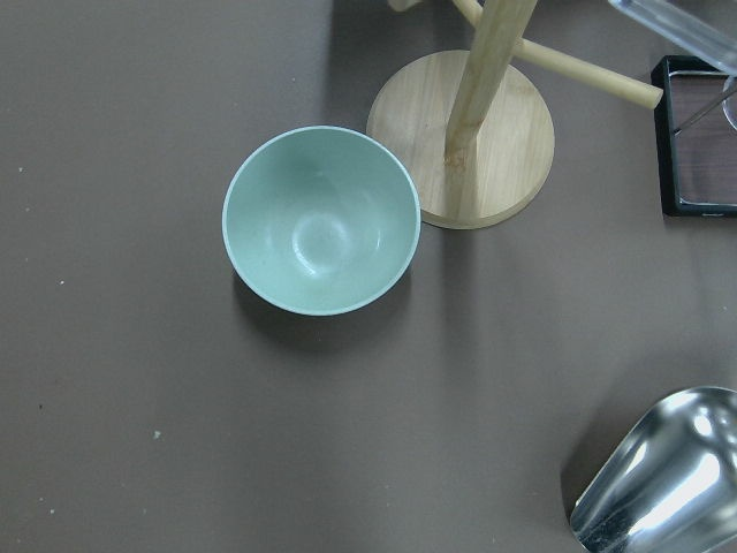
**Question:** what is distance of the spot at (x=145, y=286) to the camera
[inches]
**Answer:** It's about 16.1 in away.

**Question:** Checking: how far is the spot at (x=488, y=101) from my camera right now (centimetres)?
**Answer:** Close to 35.2 cm.

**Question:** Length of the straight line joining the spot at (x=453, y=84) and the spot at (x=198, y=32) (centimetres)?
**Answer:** Looks like 22.0 cm.

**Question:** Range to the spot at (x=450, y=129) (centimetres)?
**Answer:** Roughly 40.0 cm.

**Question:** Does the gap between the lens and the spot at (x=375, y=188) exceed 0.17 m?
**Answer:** Yes.

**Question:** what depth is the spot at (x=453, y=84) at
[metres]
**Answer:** It's roughly 0.433 m from the lens.

